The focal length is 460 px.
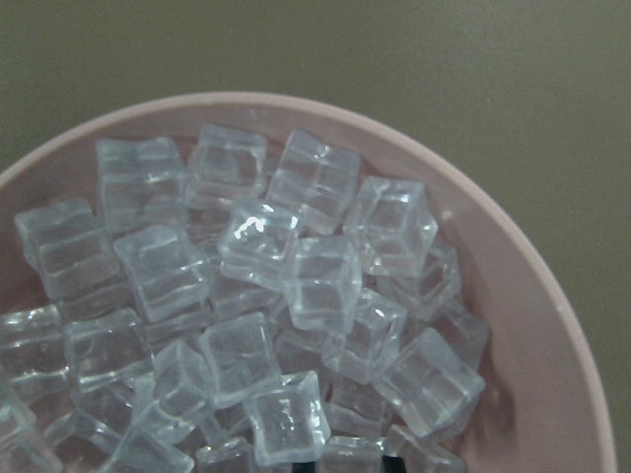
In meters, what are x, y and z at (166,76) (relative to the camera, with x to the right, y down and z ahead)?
(-0.079, -0.086, 0.241)

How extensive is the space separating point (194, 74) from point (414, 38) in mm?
115

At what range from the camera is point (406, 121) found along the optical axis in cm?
22.8

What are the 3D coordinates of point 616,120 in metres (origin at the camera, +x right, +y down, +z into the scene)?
(0.146, -0.057, 0.220)

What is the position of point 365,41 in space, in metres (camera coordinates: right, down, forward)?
(0.026, -0.101, 0.236)

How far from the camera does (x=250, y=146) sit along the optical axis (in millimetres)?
155

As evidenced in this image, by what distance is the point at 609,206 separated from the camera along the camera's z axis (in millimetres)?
215

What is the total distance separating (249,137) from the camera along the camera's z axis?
0.512ft

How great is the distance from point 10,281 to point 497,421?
181 millimetres

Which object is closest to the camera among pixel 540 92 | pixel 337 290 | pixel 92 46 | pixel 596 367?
pixel 337 290

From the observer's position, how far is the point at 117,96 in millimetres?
242

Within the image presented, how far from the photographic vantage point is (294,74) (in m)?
0.236

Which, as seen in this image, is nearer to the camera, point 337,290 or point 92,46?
point 337,290

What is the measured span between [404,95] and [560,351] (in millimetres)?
138

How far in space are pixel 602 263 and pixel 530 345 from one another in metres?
0.080

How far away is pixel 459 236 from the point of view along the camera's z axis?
16.7 centimetres

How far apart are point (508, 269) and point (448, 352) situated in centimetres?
4.8

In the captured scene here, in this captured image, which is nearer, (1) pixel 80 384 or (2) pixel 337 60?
(1) pixel 80 384

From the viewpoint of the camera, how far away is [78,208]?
0.524 feet

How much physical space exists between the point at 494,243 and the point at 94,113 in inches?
8.23

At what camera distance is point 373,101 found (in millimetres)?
231

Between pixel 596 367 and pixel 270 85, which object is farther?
pixel 270 85

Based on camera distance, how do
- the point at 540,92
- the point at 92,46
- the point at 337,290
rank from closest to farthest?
the point at 337,290, the point at 540,92, the point at 92,46
